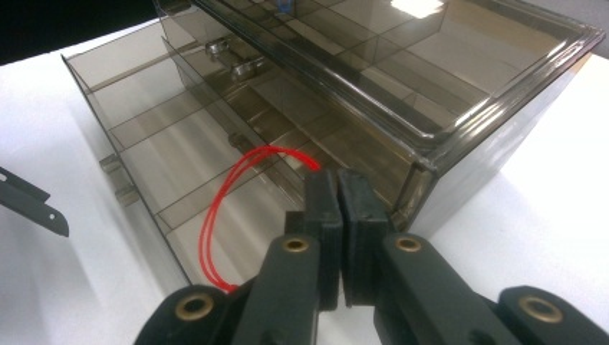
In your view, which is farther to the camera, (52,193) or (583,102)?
(583,102)

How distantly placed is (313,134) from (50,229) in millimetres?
133

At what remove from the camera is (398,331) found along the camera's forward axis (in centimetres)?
6.4

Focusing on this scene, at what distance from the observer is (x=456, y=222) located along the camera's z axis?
19.8 cm

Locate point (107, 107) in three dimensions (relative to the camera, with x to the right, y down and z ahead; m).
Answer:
(-0.166, -0.055, 0.262)

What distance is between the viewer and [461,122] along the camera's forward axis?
10.2 cm

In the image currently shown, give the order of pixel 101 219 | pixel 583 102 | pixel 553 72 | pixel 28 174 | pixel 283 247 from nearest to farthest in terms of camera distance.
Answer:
pixel 283 247 < pixel 553 72 < pixel 101 219 < pixel 28 174 < pixel 583 102

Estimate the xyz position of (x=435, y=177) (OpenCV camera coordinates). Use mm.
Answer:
(39, 2, 92)

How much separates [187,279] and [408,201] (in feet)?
0.416

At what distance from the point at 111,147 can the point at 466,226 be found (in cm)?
25.6

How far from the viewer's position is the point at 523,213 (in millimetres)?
201

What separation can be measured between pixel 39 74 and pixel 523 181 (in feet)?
1.375

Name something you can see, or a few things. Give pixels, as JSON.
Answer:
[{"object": "thin red rubber band", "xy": [230, 209]}]

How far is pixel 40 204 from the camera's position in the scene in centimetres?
14.7

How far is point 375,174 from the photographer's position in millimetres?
97

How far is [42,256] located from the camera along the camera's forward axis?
18.5 centimetres

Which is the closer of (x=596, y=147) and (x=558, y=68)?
(x=558, y=68)

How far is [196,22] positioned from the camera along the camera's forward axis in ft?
0.594
